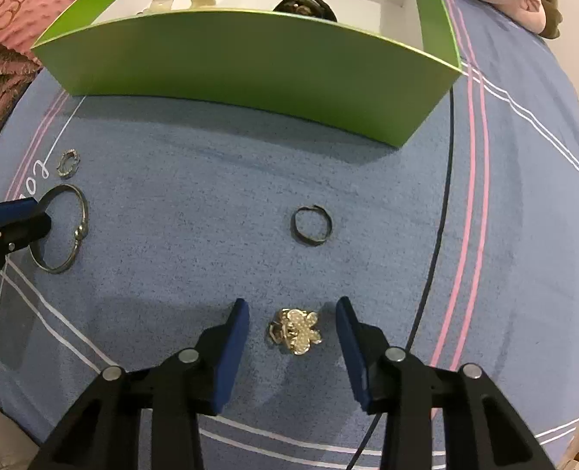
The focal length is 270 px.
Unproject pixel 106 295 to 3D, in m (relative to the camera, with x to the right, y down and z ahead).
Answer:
(-0.107, 0.035, 0.126)

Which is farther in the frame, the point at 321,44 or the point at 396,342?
the point at 396,342

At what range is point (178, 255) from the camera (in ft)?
0.438

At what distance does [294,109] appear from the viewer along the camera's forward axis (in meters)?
0.143

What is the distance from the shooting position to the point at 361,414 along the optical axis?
0.391 ft

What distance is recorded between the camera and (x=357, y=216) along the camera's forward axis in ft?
0.466

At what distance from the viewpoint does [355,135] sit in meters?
0.152

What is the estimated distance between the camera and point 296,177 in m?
0.145

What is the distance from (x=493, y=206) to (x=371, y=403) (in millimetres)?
164

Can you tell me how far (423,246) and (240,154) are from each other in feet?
0.387

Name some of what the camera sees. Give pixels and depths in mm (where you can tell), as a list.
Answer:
- gold flower-shaped brooch (297, 330): 121 mm
- dark thin ring (312, 224)

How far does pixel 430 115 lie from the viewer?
160mm

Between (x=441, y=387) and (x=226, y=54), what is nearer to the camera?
(x=441, y=387)

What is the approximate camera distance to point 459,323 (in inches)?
5.16

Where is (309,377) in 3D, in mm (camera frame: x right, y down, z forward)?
(10, 73, 123)

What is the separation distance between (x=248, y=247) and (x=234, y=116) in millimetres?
83

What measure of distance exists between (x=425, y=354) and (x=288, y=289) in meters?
0.089

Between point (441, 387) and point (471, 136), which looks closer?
point (441, 387)
